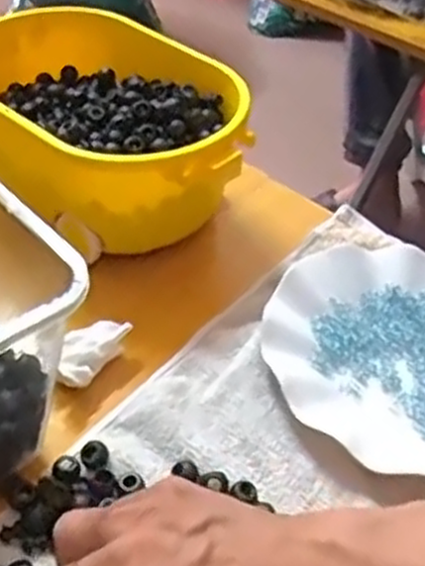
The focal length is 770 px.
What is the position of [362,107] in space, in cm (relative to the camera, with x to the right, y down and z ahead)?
(30.1, -35.4, 154.0)

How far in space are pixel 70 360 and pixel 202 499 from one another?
0.491ft

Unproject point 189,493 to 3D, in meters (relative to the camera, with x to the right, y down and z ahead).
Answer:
(-0.010, 0.092, 0.349)

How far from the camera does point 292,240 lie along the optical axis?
24.84 inches

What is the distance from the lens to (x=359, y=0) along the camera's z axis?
3.000 ft

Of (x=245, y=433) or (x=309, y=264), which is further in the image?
(x=309, y=264)

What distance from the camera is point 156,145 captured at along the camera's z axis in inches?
21.38

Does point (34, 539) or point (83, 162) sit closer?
point (34, 539)

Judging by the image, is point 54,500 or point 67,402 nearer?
point 54,500

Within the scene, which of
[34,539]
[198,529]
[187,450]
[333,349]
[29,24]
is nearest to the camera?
[198,529]

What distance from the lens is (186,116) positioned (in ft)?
1.833

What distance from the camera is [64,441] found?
0.460 metres

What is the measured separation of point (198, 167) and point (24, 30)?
0.830 feet

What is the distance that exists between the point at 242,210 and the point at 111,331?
0.607 ft

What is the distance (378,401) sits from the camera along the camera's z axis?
0.487 metres

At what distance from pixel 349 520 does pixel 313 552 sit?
0.022 meters

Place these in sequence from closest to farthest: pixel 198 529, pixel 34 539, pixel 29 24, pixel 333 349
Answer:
pixel 198 529 → pixel 34 539 → pixel 333 349 → pixel 29 24

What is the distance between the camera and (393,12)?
3.000ft

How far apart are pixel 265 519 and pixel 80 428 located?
16.3cm

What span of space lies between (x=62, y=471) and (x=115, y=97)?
0.286 metres

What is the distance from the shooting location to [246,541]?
327 millimetres

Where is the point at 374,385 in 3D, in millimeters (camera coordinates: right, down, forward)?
(101, 63, 495)

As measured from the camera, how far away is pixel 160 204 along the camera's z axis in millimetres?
513
